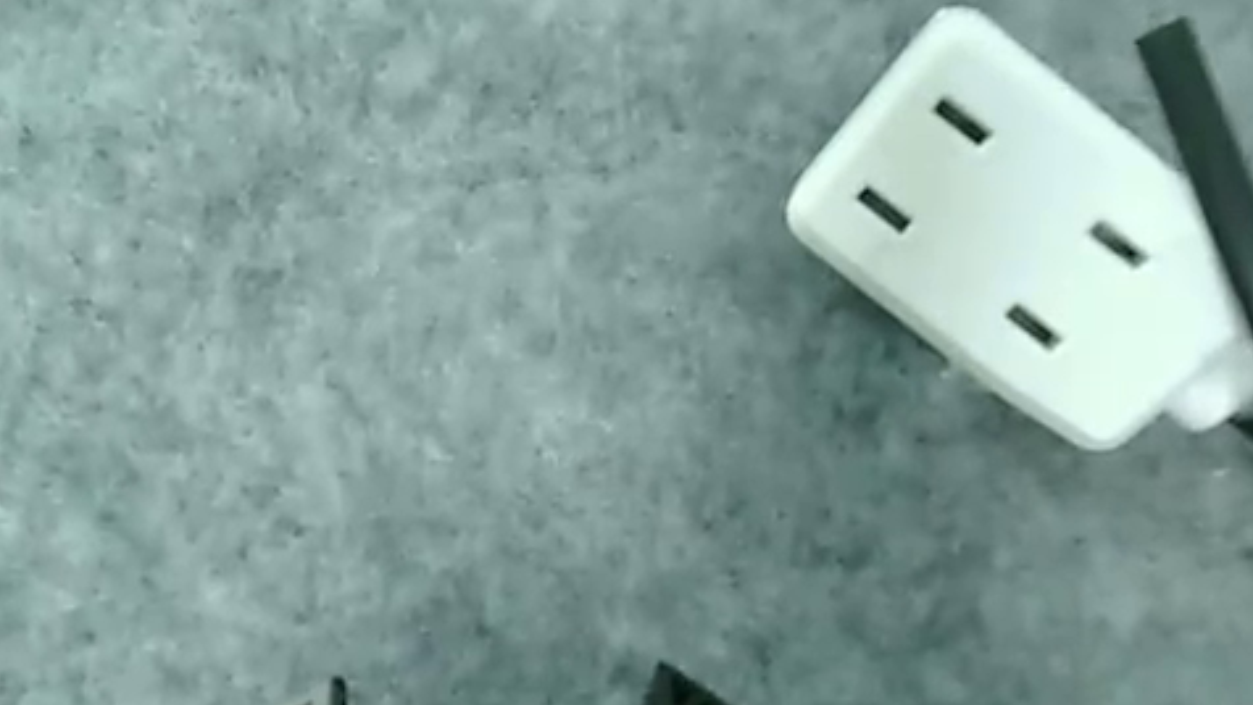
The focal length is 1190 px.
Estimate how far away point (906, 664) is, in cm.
15.1
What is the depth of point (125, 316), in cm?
15.0
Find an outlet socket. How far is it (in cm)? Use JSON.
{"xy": [1025, 232], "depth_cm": 13.2}
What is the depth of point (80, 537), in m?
0.148
